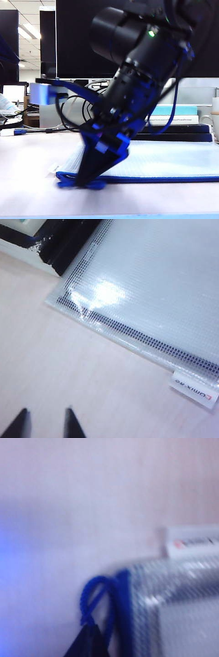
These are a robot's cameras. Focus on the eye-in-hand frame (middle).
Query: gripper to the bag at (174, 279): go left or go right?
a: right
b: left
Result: a
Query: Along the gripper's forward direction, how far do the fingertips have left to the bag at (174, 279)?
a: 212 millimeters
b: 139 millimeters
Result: a
